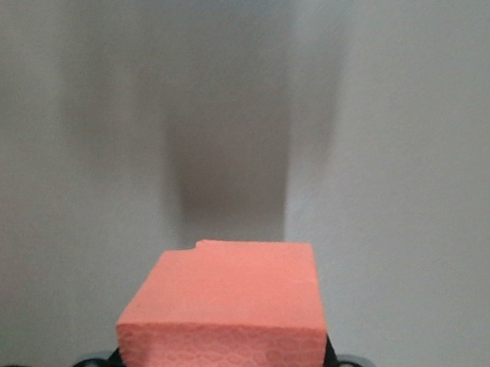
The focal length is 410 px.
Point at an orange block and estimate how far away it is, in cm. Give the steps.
Location: (221, 331)
Edge pixels: (119, 340), (325, 340)
Size in the image = 325 − 119 = 206 px
Real size ≈ 5.8 cm
Depth = focal length × real size / size in the image = 410 × 5.8 / 206 = 11.5 cm
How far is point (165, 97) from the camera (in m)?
0.220
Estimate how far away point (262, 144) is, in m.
0.228
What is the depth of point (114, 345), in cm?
25.7
